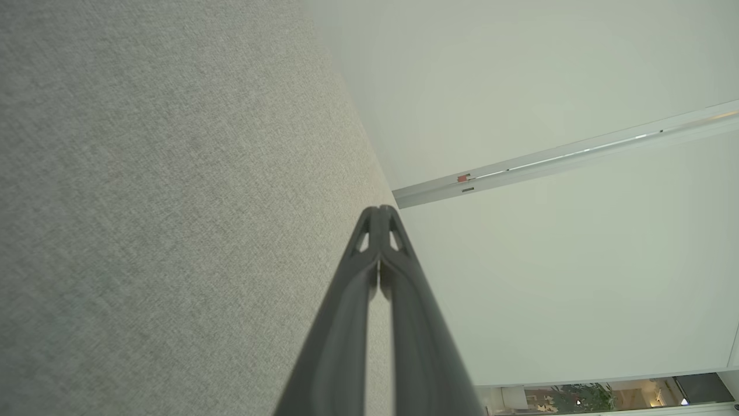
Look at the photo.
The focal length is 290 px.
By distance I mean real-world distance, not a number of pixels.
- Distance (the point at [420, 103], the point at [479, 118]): 155 millimeters
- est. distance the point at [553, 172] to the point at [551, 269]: 358 millimeters
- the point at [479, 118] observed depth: 718 millimeters
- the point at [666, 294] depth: 822 millimeters
